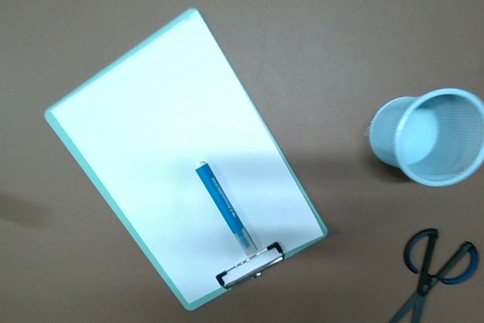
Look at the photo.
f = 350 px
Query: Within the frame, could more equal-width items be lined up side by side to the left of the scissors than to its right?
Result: Yes
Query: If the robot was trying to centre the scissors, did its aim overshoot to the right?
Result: No
